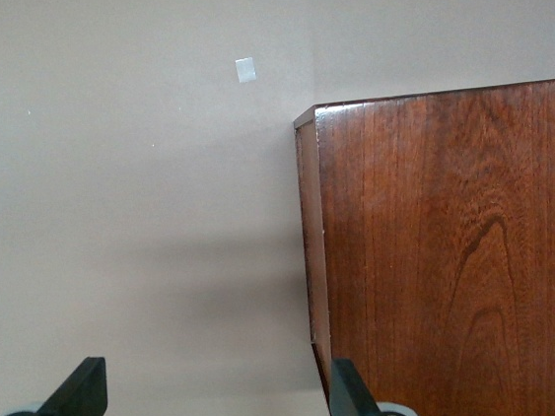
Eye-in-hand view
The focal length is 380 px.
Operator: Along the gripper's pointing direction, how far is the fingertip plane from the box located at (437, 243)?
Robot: Along the gripper's pointing direction, the box located at (437, 243) lies ahead of the fingertips by 0.190m.
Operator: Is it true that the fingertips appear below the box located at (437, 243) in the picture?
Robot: Yes.
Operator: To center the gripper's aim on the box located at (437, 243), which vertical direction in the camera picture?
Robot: For the fingers to point right at the box located at (437, 243), the wrist-cam view says move up.
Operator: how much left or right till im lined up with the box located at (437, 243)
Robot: The TCP must translate sideways to align with the box located at (437, 243), by 0.190m to the right.
